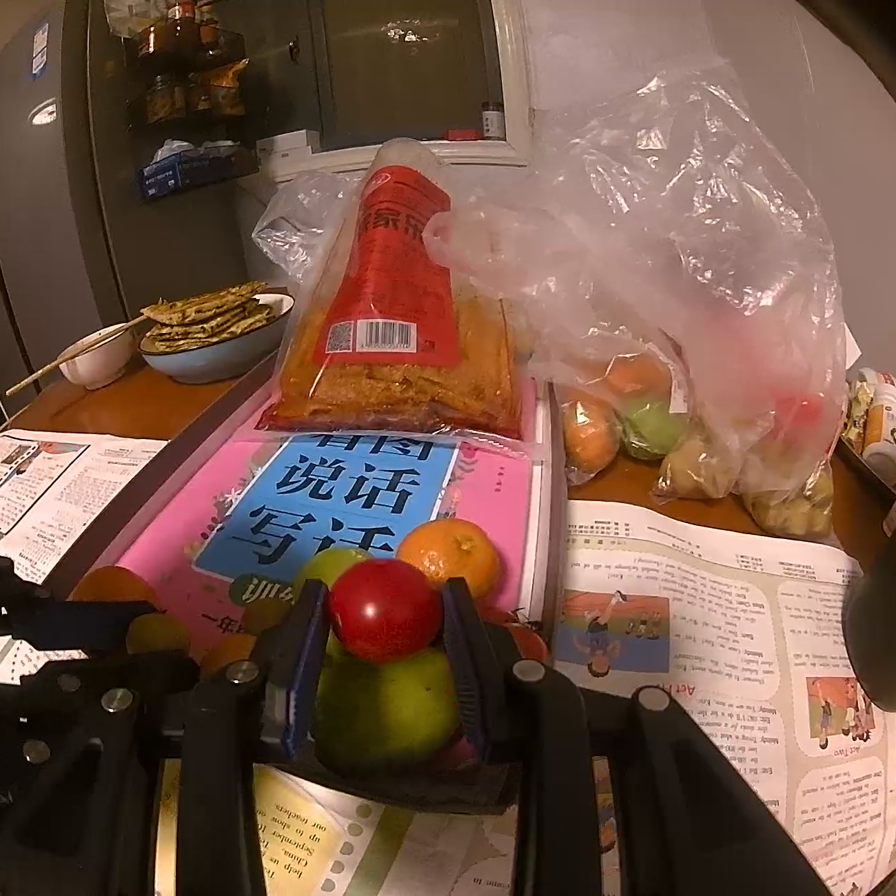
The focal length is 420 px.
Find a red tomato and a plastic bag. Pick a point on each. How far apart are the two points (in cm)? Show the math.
Red tomato: pixel (386, 611), depth ≈ 10.6 cm
Plastic bag: pixel (390, 347), depth ≈ 25.2 cm
Offset in the image plane ≈ 11.6 cm
Depth offset = 25.2 - 10.6 = 14.6 cm
Distance = √(offset in the image plane² + depth offset²) = √(11.6² + 14.6²) = 18.6 cm
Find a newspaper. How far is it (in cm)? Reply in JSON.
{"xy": [730, 620], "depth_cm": 15.4}
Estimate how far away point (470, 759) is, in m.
0.118
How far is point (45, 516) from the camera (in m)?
0.259
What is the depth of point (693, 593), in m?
0.169
